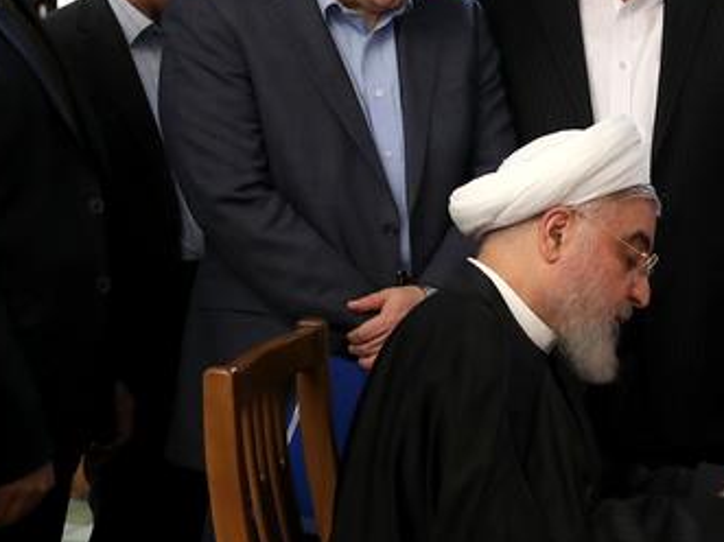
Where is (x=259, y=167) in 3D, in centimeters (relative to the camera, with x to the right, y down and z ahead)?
(-17, -18, 325)

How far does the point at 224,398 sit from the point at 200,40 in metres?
1.28

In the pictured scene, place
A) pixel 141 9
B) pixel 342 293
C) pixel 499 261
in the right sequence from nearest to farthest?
pixel 499 261
pixel 342 293
pixel 141 9

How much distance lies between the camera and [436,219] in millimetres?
3334

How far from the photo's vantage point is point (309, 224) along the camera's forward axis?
128 inches

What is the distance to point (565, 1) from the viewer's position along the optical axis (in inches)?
142

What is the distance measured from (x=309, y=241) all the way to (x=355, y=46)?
1.35 ft

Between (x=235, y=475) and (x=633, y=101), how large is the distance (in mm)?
1675

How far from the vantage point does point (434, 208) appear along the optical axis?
333cm

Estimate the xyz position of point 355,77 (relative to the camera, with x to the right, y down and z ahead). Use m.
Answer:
(-0.01, -0.34, 3.37)

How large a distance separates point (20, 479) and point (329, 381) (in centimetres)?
55

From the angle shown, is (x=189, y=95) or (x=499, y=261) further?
(x=189, y=95)

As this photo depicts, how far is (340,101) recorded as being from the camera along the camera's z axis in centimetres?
329

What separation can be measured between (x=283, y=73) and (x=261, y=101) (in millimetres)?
62

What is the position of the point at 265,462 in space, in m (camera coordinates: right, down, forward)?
(-0.11, 0.23, 2.26)

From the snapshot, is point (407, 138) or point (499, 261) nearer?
point (499, 261)

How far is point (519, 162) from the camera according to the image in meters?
2.48

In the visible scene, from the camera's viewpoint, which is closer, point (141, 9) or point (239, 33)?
point (239, 33)

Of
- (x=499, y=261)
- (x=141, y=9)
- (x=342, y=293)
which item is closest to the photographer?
(x=499, y=261)

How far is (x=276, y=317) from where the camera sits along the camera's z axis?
3.26 metres

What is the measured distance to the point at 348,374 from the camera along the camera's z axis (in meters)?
2.87

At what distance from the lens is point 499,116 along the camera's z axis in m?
3.48

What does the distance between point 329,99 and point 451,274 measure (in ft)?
1.20
